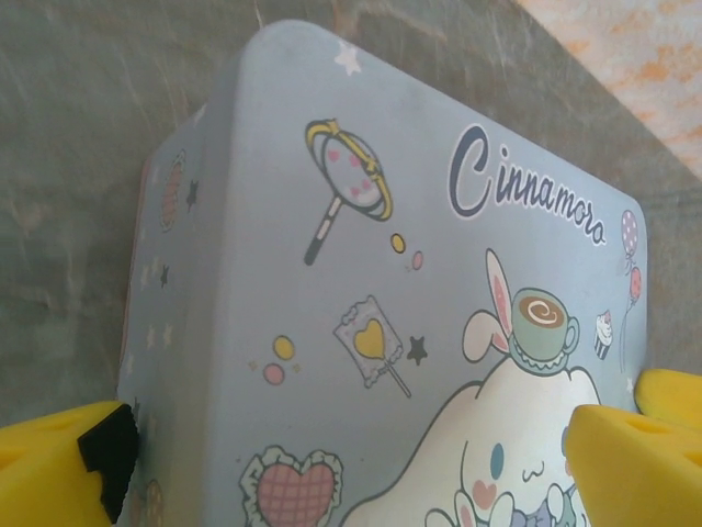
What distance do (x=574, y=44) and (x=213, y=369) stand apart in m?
0.354

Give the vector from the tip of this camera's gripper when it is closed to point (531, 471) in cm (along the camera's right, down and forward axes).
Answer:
(4.7, 1.9, 1.7)

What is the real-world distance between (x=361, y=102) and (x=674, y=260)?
480 millimetres

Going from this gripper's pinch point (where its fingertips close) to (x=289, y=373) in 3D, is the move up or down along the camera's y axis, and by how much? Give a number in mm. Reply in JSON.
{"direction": "up", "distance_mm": 17}

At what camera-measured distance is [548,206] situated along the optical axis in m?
0.120

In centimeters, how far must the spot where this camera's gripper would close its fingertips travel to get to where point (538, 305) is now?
6.0

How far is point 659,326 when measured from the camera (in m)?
0.398

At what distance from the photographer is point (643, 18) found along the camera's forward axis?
0.289 m

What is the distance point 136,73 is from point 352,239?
94 mm

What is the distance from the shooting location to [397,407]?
84mm

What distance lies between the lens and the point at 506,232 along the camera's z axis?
108 millimetres

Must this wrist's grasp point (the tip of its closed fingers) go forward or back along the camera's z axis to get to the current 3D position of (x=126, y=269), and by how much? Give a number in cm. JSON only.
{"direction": "forward", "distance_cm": 3.0}

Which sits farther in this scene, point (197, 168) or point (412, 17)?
point (412, 17)

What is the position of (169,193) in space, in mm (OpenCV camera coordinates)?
(-39, -16, 96)

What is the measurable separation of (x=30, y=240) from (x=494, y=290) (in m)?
0.118

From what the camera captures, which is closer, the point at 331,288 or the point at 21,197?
the point at 331,288

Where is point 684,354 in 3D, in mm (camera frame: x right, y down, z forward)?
(351, 93, 442)

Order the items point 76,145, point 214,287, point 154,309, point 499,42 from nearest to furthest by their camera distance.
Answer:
1. point 214,287
2. point 154,309
3. point 76,145
4. point 499,42

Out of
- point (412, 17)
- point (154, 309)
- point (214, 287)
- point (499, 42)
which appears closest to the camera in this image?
point (214, 287)

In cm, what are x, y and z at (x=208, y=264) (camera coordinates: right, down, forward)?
(-2.2, 0.0, 6.9)

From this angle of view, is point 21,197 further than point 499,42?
No

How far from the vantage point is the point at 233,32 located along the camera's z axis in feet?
0.480

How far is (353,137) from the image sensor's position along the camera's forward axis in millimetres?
81

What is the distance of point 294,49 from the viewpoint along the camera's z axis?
2.92 inches

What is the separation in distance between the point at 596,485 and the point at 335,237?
0.071 m

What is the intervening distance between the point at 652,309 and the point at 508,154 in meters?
0.372

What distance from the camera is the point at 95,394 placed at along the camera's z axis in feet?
0.384
